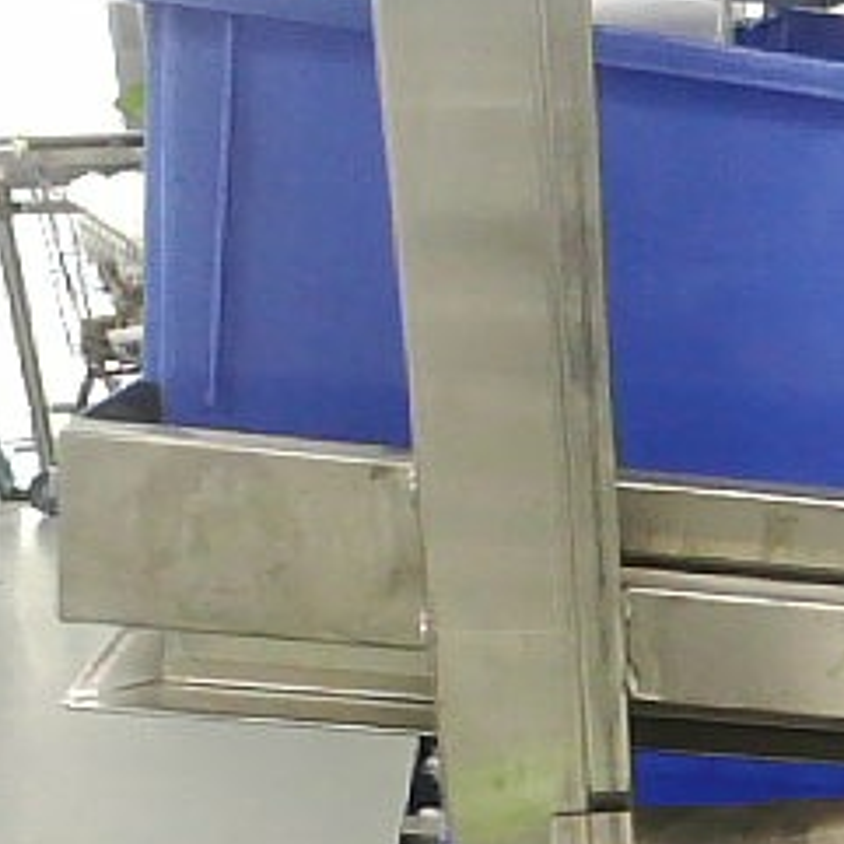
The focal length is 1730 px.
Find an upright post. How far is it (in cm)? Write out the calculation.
Position in the image: (502, 429)
Endpoints: (412, 421), (611, 410)
Apparent size = √((611 - 412)² + (421 - 410)²) = 199 px
Physical size ≈ 6.1 cm
Distance from the camera = focal length × physical size / apparent size = 1730 × 6.1 / 199 = 53.0 cm
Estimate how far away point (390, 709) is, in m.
0.61
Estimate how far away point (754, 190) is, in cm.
64.1
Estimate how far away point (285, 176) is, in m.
0.62
